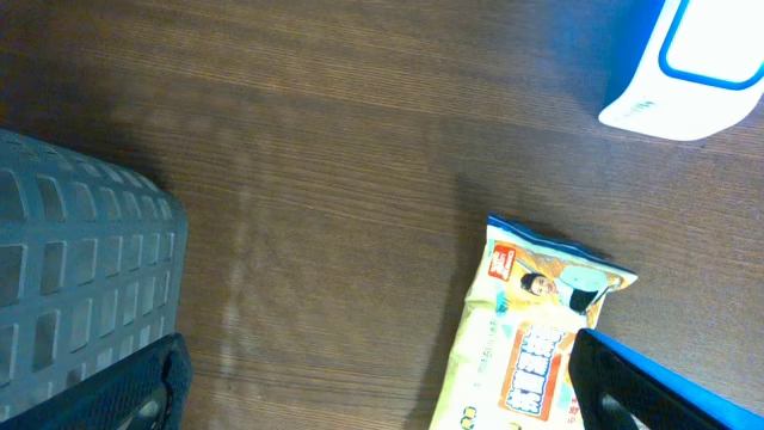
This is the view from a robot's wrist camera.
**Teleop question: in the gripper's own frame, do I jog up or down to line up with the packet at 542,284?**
down

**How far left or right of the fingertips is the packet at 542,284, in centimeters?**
right 12.7 centimeters

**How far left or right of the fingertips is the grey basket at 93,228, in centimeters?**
left 15.7 centimeters

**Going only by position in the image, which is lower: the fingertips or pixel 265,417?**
pixel 265,417

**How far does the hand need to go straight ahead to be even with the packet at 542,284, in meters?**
roughly 0.183 meters

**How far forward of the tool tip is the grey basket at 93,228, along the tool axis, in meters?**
roughly 0.112 meters

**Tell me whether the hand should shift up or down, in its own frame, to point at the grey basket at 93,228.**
down

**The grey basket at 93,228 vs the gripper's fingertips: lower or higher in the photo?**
higher

